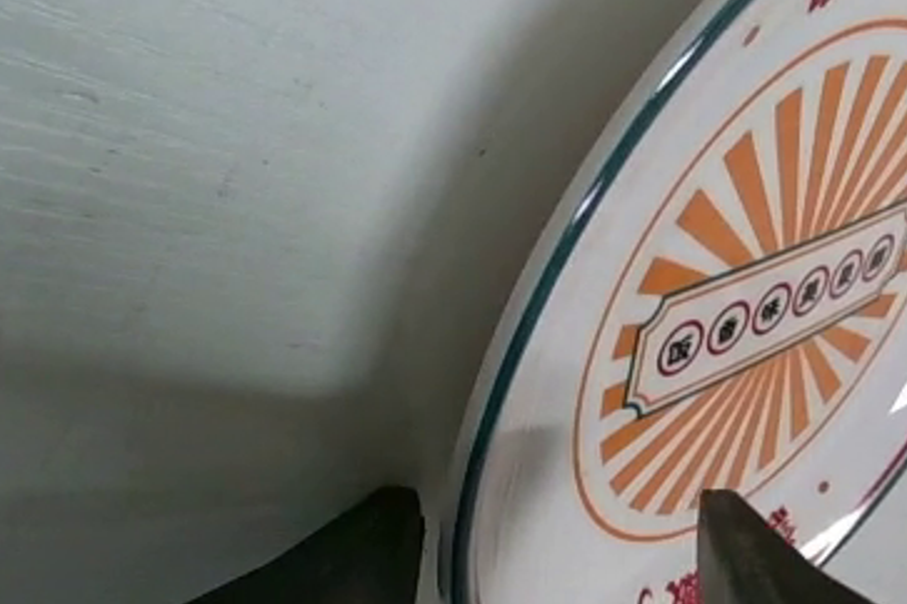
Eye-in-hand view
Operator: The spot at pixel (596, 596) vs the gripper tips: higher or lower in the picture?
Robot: lower
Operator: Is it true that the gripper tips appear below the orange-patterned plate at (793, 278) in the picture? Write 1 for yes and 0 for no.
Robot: 1
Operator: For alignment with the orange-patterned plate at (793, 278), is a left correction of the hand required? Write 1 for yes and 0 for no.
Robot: 0
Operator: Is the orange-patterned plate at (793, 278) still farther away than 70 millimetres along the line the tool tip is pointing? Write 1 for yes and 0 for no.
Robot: 0
